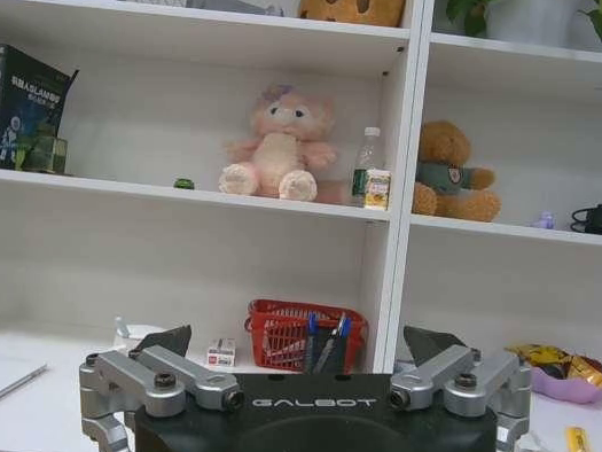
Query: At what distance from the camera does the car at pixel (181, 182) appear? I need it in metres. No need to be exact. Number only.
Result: 0.88
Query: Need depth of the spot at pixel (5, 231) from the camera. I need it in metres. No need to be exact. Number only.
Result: 1.06
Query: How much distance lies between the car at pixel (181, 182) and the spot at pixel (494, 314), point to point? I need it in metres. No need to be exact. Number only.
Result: 0.81
